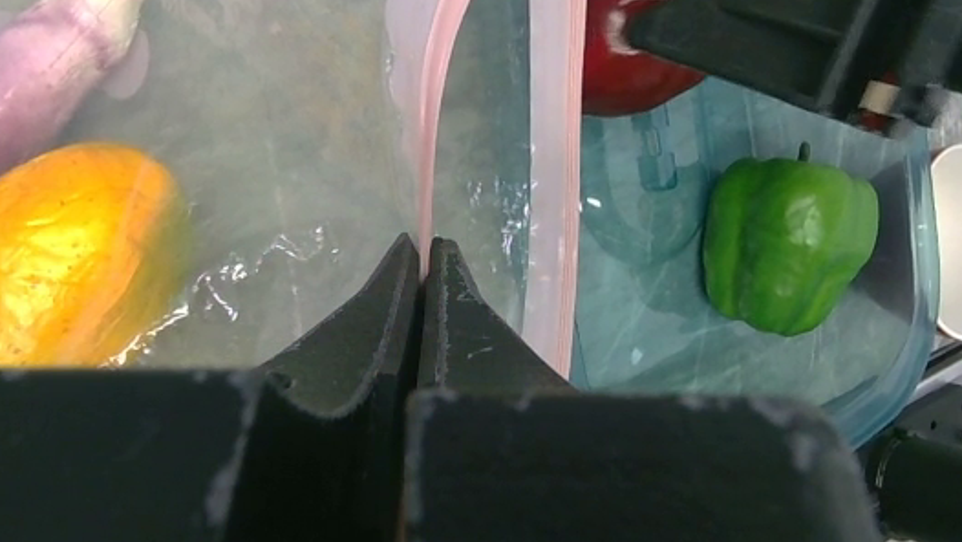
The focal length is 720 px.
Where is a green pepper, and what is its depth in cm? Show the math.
Location: (787, 240)
Edge pixels: (737, 319), (823, 166)
Size in the image = √((823 - 737)² + (319 - 166)²) = 176 px
True size ≈ 9.1 cm
Distance = focal length × true size / size in the image = 720 × 9.1 / 176 = 37.2 cm
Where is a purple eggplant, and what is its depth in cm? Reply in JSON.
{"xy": [6, 92], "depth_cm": 21.3}
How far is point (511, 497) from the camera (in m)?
0.030
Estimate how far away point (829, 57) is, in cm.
22.6
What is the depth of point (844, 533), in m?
0.029
